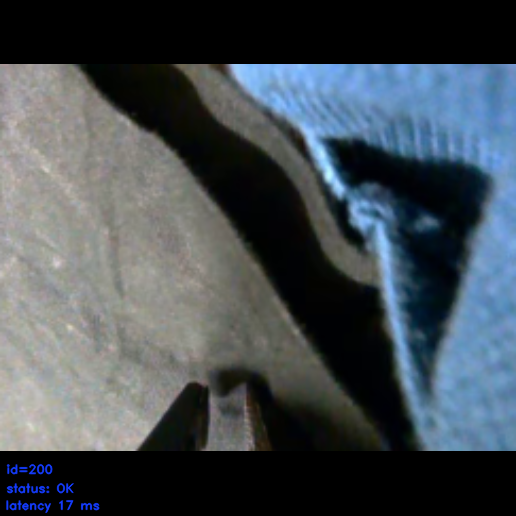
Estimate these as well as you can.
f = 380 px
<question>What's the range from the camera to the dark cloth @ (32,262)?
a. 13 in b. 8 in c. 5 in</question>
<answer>c</answer>
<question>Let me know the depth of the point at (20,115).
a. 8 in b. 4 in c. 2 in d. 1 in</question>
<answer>b</answer>
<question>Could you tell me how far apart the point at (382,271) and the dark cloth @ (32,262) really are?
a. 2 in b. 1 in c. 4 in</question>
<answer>c</answer>
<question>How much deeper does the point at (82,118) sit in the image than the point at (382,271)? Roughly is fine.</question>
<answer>1 in</answer>
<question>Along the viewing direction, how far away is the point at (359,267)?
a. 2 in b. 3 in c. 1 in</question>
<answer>b</answer>
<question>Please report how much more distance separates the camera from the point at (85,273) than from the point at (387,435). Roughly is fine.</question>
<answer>1 in</answer>
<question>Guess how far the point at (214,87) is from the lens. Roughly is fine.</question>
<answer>3 in</answer>
